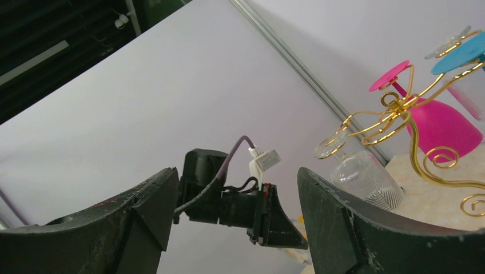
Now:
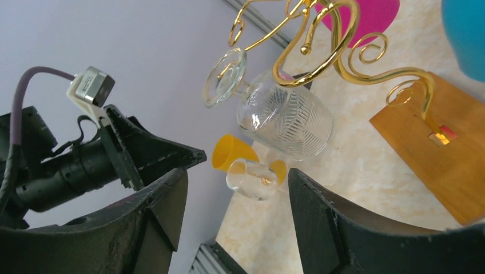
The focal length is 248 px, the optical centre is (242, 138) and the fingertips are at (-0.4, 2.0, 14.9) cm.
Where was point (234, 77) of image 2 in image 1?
[335, 145]
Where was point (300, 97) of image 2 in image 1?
[377, 171]
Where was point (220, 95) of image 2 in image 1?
[324, 151]
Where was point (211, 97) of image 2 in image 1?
[318, 152]
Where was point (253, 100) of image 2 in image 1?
[344, 163]
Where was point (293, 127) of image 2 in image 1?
[369, 189]
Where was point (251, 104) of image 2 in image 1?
[342, 164]
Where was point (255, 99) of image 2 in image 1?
[346, 163]
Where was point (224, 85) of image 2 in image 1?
[328, 147]
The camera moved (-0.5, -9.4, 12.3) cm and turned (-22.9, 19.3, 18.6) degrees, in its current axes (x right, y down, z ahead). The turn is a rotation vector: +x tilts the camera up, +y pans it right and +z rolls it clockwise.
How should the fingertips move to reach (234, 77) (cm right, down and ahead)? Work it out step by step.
Same point in image 1: (335, 145)
Lens distortion: small
With the camera's turn undone = (335, 145) rotated by (22.9, -19.3, -18.6) degrees = (233, 27)
Parallax in y = 27 - 77 = -50 px
Pixels from centre = 27 - 138 = -111 px
Depth = (focal length * move down - pixels from centre * move ahead) / parallax = (248 * (-9.4) - (-111) * 12.3) / (-50) = (-2331.2 - (-1365.3)) / (-50) = -965.9 / (-50) = 19.3 cm
Right of the camera = (x - centre x) * depth / focal length = (234 - 242) * 19.3 / 248 = -0.6 cm
Down from the camera = (y - centre y) * depth / focal length = (77 - 138) * 19.3 / 248 = -4.7 cm
Offset = (right, down, depth) - fingertips = (-0.6, -4.7, 19.3) - (-0.4, 2.0, 14.9) = (-0.2, -6.7, 4.4) cm
Between the fingers? no
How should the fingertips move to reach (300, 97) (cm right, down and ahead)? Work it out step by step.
Same point in image 1: (377, 171)
Lens distortion: small
With the camera's turn undone = (377, 171) rotated by (22.9, -19.3, -18.6) degrees = (275, 43)
Parallax in y = 43 - 97 = -54 px
Pixels from centre = 43 - 138 = -95 px
Depth = (focal length * move down - pixels from centre * move ahead) / parallax = (248 * (-9.4) - (-95) * 12.3) / (-54) = (-2331.2 - (-1168.5)) / (-54) = -1162.7 / (-54) = 21.5 cm
Right of the camera = (x - centre x) * depth / focal length = (300 - 242) * 21.5 / 248 = 5.0 cm
Down from the camera = (y - centre y) * depth / focal length = (97 - 138) * 21.5 / 248 = -3.6 cm
Offset = (right, down, depth) - fingertips = (5.0, -3.6, 21.5) - (-0.4, 2.0, 14.9) = (5.4, -5.6, 6.6) cm
Between the fingers? no
